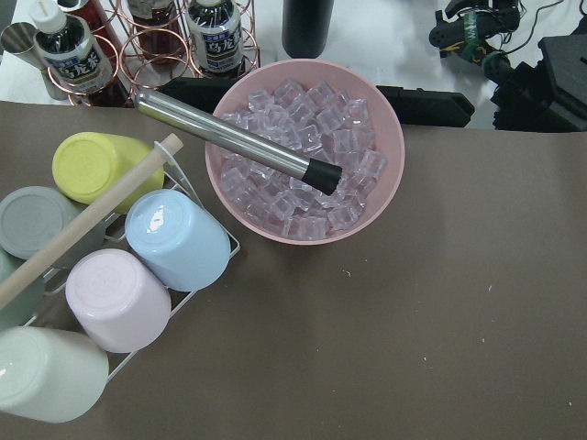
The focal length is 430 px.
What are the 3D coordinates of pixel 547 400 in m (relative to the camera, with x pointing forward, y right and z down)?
(0.463, 0.276, 0.194)

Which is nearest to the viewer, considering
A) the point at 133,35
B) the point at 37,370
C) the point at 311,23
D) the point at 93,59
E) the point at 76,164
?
the point at 37,370

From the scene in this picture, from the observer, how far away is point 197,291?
18.65 inches

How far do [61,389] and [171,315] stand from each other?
155 mm

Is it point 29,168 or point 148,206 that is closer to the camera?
point 148,206

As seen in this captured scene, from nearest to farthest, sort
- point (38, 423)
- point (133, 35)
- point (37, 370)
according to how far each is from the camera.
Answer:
point (37, 370) < point (38, 423) < point (133, 35)

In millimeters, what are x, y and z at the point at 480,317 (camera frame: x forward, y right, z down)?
(482, 210, 108)

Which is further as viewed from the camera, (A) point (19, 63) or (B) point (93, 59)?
(A) point (19, 63)

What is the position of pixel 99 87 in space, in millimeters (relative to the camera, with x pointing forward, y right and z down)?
(522, -238, -166)

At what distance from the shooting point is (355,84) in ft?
1.49

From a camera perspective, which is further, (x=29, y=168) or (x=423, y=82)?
(x=423, y=82)

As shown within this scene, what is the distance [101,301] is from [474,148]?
0.45 m

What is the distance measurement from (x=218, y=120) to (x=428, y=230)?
0.27m

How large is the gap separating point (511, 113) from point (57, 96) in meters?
0.65

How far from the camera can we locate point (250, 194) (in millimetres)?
449

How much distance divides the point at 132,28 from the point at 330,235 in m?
0.40

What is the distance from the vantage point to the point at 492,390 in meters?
0.46

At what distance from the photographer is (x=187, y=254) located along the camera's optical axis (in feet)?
1.11

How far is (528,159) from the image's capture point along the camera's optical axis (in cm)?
53.2

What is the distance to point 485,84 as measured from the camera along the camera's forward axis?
0.68 meters

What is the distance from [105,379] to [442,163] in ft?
1.42

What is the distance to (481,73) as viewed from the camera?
2.229ft

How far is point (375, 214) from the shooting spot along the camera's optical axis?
40.7 centimetres
